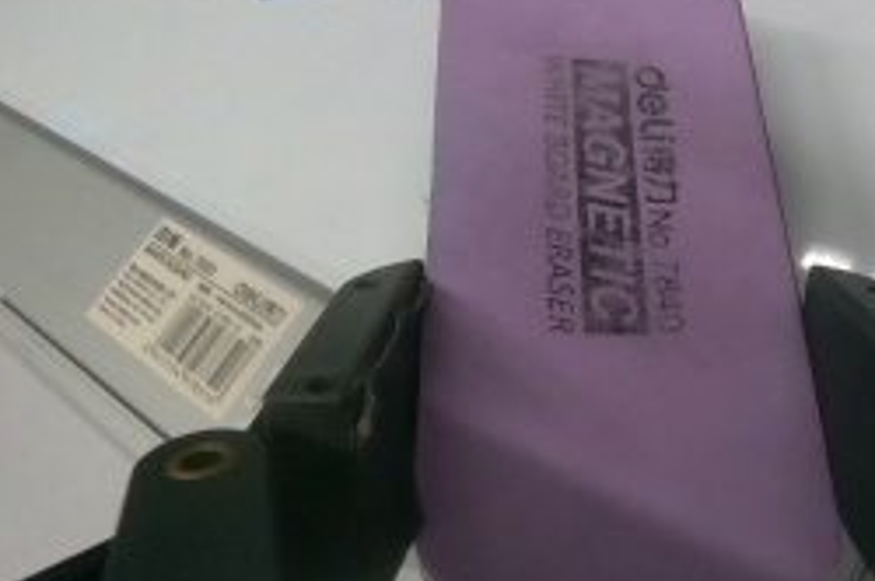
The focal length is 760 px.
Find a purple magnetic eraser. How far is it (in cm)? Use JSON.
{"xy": [624, 467], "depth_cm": 8.5}
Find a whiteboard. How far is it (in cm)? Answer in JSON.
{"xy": [187, 5], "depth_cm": 24.2}
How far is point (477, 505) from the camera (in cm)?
8.3
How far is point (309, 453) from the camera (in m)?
0.07
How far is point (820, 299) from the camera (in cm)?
9.1
